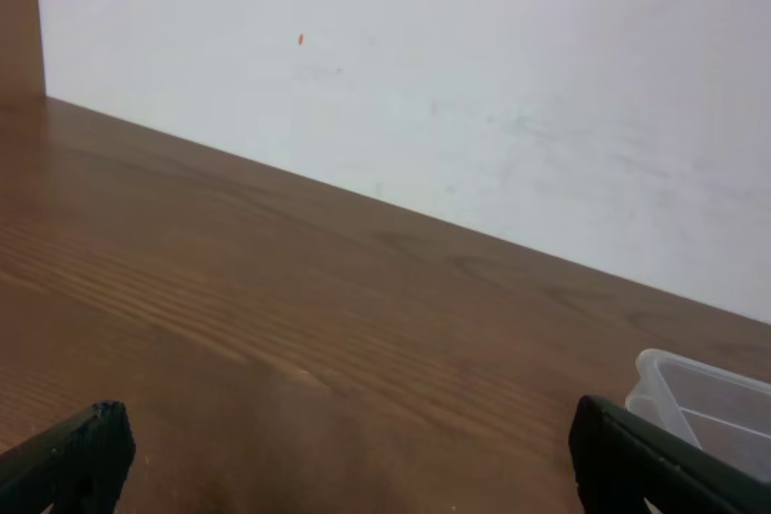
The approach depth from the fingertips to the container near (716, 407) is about 0.14 m.
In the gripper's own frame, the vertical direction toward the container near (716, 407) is down.
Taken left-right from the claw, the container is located 0.23 m right.
